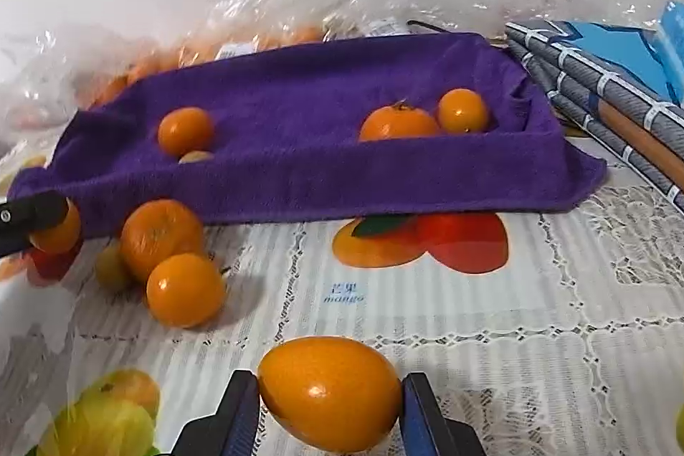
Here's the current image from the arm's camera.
In this photo, with respect to the oval orange fruit at (330, 402), does the small yellow fruit at (112, 268) appear left or right?
Answer:
Left
Would the robot find the oval orange fruit at (330, 402) too wide for its fingers, which open to 0.049 m? Answer yes or no.
Answer:
No
Is the small yellow fruit at (112, 268) farther from or closer to the camera than the oval orange fruit at (330, 402)? State which.
Answer:
Farther
